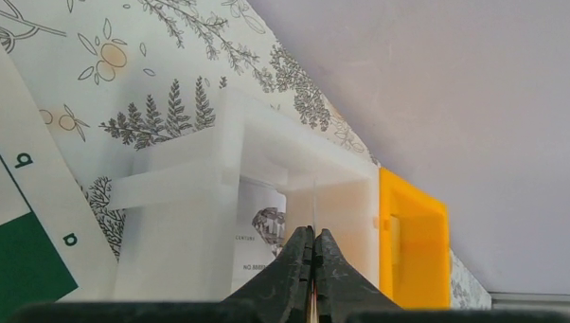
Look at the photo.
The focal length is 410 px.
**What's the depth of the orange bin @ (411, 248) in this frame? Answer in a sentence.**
I'd estimate 0.320 meters.

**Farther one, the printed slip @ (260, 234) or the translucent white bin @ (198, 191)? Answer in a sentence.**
The printed slip is the farther one.

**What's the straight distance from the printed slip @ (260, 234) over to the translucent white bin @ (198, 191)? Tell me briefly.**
approx 0.099 meters

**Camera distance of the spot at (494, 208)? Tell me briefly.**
Somewhere near 0.437 meters.

